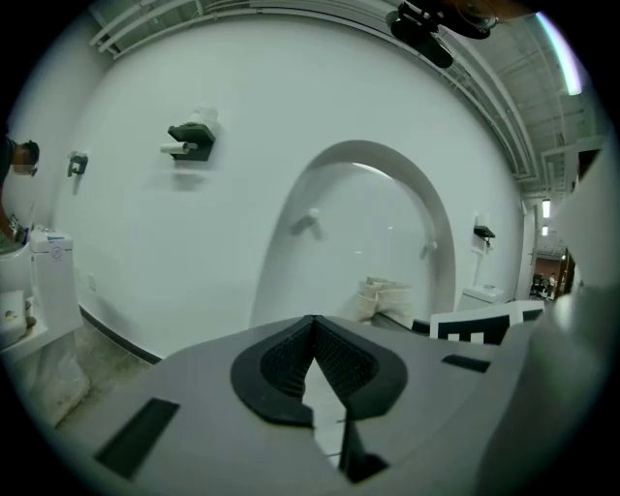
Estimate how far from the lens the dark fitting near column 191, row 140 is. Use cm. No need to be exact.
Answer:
37 centimetres.
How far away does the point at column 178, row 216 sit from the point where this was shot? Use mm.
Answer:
418 millimetres.
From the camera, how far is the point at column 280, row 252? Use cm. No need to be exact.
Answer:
20 centimetres.
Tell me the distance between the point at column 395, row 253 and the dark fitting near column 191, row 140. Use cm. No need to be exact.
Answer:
71 centimetres.
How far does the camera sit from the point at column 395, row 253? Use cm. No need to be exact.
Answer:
24 centimetres.
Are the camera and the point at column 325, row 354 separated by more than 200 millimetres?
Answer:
No.
